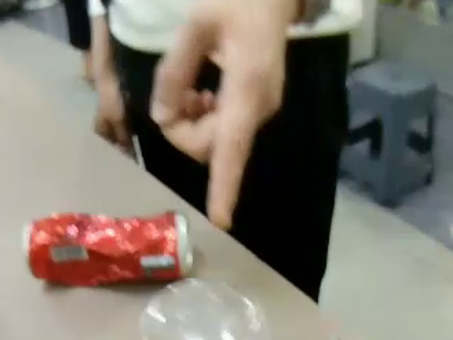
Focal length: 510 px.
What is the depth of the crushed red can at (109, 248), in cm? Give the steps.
True size ≈ 12.5 cm
Opposite edges: (26, 250), (190, 248)
Apparent size = sqrt((190 - 26)^2 + (250 - 248)^2) = 164 px
Depth = focal length * true size / apparent size = 510 * 12.5 / 164 = 38.9 cm
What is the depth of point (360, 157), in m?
1.924
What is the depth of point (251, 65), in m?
0.282
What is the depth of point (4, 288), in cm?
41.4
